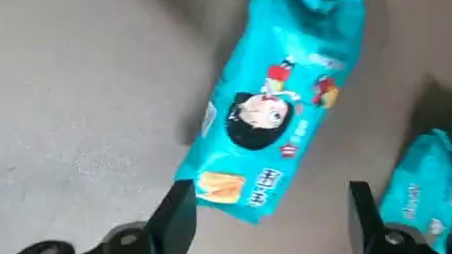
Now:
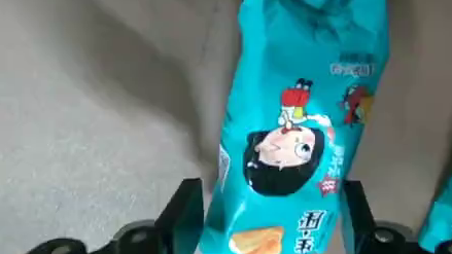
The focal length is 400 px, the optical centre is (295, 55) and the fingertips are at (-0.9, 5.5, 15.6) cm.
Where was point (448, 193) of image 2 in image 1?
[406, 160]
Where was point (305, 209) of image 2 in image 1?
[265, 166]
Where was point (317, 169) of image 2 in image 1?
[282, 135]
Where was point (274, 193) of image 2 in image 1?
[244, 146]
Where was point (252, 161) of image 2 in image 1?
[234, 115]
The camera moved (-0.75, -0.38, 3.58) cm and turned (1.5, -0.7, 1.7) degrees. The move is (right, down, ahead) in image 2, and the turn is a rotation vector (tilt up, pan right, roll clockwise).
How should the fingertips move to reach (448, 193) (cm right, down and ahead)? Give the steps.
In image 1: (406, 160)
Lens distortion: small
Corrected for the turn = (406, 160) rotated by (-1.5, 0.7, -1.7) degrees = (415, 168)
Disparity in x = 415 - 448 = -33 px
Pixels from centre = 415 - 295 = 120 px
Depth = (focal length * move right - pixels from centre * move ahead) / disparity = (400 * (-0.75) - 120 * 3.58) / (-33) = (-300 - 429.6) / (-33) = -729.6 / (-33) = 22.1 cm
Right of the camera = (x - centre x) * depth / focal length = (448 - 295) * 22.1 / 400 = 8.5 cm
Down from the camera = (y - centre y) * depth / focal length = (193 - 55) * 22.1 / 400 = 7.6 cm
From the fingertips = (right, down, depth) - fingertips = (8.5, 7.6, 22.1) - (-0.9, 5.5, 15.6) = (9.4, 2.1, 6.5) cm
If I closed now, would that point be between the fingertips? no
